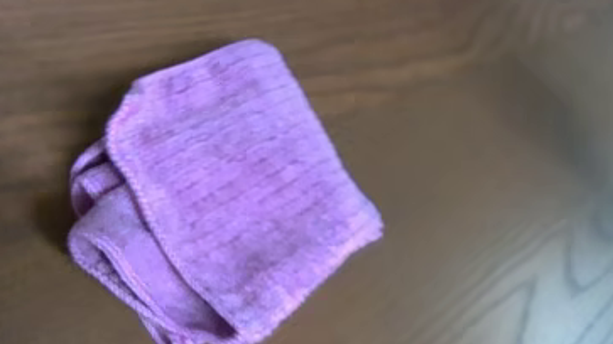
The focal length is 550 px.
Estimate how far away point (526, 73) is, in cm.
56.7
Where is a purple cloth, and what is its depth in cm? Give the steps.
Pixel: (222, 206)
Endpoints: (109, 289), (311, 112)
Apparent size = sqrt((311 - 109)^2 + (289 - 112)^2) = 269 px
True size ≈ 12.9 cm
Depth = focal length * true size / apparent size = 550 * 12.9 / 269 = 26.4 cm
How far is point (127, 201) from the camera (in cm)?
22.3
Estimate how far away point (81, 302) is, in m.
0.233
